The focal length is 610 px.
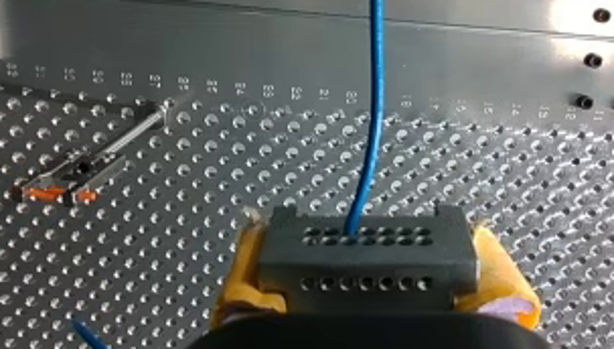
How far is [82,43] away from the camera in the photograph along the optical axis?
438mm

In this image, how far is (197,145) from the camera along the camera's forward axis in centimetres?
45.6

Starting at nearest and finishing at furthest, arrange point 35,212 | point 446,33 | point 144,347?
point 446,33 < point 35,212 < point 144,347

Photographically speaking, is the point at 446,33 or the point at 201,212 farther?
the point at 201,212

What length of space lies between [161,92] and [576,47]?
0.29 m

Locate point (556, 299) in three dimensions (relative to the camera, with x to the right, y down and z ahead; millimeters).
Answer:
(200, 100, 477)

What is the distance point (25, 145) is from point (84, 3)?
11.5 cm

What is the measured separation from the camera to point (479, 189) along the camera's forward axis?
1.487 ft

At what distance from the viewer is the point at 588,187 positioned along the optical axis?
0.45m

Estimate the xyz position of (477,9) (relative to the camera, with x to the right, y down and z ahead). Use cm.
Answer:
(11.7, -11.3, 41.0)

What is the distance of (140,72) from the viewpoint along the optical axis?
44.1 centimetres

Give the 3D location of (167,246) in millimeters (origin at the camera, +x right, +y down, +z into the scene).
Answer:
(-108, 56, 484)

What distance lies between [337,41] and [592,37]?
0.18 meters

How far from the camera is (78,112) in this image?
1.489 feet

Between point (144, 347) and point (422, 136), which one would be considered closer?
point (422, 136)

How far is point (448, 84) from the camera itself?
42.8 cm

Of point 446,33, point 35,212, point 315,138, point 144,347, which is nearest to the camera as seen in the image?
point 446,33

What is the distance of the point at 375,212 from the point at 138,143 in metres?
0.18

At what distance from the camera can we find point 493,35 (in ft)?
1.36

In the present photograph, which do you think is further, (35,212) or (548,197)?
(35,212)

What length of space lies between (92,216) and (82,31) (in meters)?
0.14

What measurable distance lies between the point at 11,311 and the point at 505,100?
41.9 cm

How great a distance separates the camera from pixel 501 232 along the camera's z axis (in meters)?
0.46
